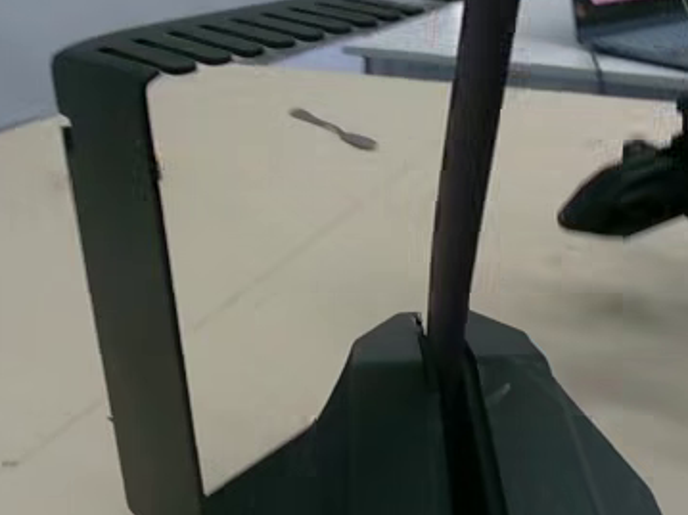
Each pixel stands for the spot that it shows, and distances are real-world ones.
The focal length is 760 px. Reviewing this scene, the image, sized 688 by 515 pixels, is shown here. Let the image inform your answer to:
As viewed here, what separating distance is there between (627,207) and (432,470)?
11.23 inches

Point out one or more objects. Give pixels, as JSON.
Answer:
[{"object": "stand", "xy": [131, 301]}]

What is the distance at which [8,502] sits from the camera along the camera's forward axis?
296 mm

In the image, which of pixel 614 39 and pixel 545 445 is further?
pixel 614 39

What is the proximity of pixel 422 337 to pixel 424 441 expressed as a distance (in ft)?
0.054

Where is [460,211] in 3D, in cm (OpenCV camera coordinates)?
(1.1, -0.4, 7.2)

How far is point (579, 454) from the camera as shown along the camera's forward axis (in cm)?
6.6

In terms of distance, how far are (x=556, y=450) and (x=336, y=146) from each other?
1.947 ft

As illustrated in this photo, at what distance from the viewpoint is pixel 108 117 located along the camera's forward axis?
0.579 ft

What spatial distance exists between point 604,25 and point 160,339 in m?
0.932

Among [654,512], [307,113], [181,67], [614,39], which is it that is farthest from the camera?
[614,39]

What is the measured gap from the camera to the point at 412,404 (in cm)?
7.0

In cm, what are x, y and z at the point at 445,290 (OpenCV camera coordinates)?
(1.0, 0.3, 7.7)

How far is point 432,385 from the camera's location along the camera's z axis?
0.238 feet

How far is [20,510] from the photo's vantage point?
0.959 feet

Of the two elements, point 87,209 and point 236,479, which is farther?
point 236,479

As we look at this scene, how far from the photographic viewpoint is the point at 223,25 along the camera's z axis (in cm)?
19.6

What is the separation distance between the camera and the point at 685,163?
0.323 m
